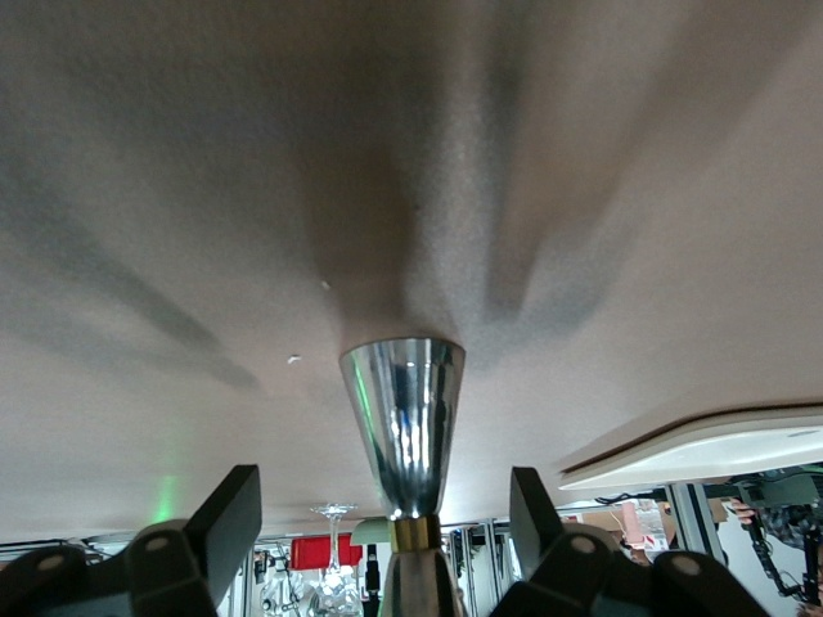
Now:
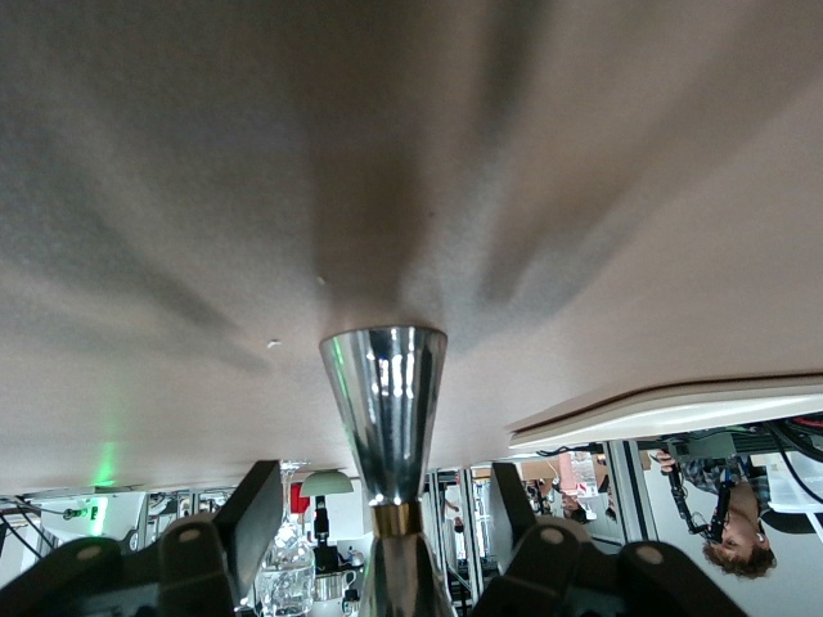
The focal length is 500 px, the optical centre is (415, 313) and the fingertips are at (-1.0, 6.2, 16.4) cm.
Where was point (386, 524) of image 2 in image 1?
[404, 539]
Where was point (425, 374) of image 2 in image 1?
[440, 388]
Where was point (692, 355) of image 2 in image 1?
[737, 373]
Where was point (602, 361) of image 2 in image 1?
[638, 382]
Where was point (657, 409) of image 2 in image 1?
[710, 438]
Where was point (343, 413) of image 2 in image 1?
[362, 429]
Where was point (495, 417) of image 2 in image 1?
[539, 451]
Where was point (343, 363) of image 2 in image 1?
[361, 376]
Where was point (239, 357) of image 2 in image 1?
[264, 376]
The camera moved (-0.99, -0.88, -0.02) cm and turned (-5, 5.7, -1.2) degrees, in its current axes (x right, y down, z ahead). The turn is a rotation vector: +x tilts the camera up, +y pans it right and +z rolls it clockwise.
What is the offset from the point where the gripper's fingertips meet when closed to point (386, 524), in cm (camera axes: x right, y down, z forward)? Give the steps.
Match in image 1: (404, 539)
Lens distortion: small
Without the rotation = (404, 539) rotated by (5, -5.7, 1.2) degrees = (351, 489)
Shift in x = 351 − 386 = -35 px
Pixels from centre = 351 − 415 = -64 px
Depth = (focal length × move right − pixels from centre × move ahead) ÷ shift = (500 × (-0.99) − (-64) × (-0.02)) ÷ (-35) = (-495 − 1.28) ÷ (-35) = -496.28 ÷ (-35) = 14.2 cm
Right of the camera = (x − centre x) × depth ÷ focal length = (386 − 415) × 14.2 ÷ 500 = -0.8 cm
Down from the camera = (y − centre y) × depth ÷ focal length = (524 − 313) × 14.2 ÷ 500 = 6.0 cm
Offset = (right, down, depth) − fingertips = (-0.8, 6.0, 14.2) − (-1.0, 6.2, 16.4) = (0.2, -0.2, -2.2) cm
Between the fingers? yes
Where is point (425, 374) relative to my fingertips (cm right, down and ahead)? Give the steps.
Match in image 1: (440, 388)
Lens distortion: small
Without the rotation = (440, 388) rotated by (5, -5.7, 1.2) degrees = (389, 344)
Shift in x = 389 − 425 = -36 px
Pixels from centre = 389 − 415 = -26 px
Depth = (focal length × move right − pixels from centre × move ahead) ÷ shift = (500 × (-0.99) − (-26) × (-0.02)) ÷ (-36) = (-495 − 0.52) ÷ (-36) = -495.52 ÷ (-36) = 13.8 cm
Right of the camera = (x − centre x) × depth ÷ focal length = (425 − 415) × 13.8 ÷ 500 = 0.3 cm
Down from the camera = (y − centre y) × depth ÷ focal length = (374 − 313) × 13.8 ÷ 500 = 1.7 cm
Offset = (right, down, depth) − fingertips = (0.3, 1.7, 13.8) − (-1.0, 6.2, 16.4) = (1.3, -4.5, -2.6) cm
Between the fingers? no
